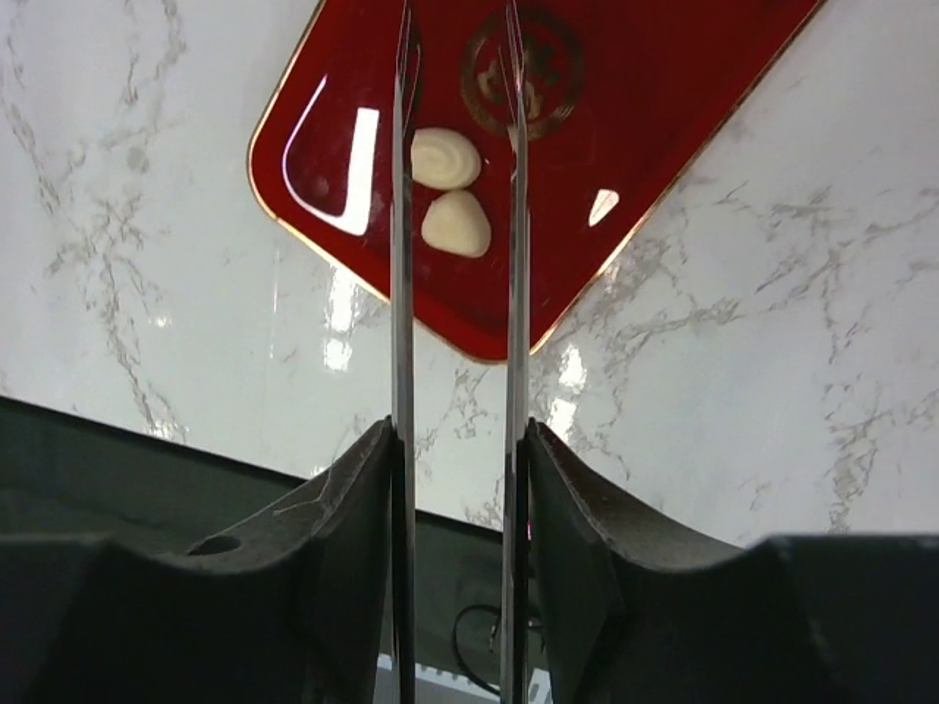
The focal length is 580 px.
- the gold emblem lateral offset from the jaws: Right 4.1 cm
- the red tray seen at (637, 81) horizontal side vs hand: Right
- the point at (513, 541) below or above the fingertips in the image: Below
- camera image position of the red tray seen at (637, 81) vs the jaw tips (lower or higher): Higher
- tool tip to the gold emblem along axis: 18.2 cm
